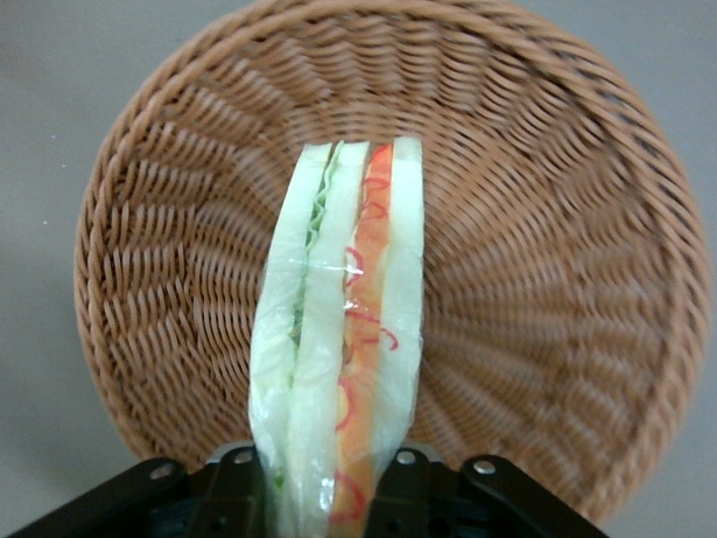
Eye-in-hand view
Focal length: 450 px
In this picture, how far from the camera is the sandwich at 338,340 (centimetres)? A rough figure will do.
13 centimetres

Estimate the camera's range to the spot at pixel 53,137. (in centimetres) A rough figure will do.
27 centimetres

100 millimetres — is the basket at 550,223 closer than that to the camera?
No

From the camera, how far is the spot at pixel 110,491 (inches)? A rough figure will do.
4 inches

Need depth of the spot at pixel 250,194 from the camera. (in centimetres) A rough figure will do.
25 centimetres

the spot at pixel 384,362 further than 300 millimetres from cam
No

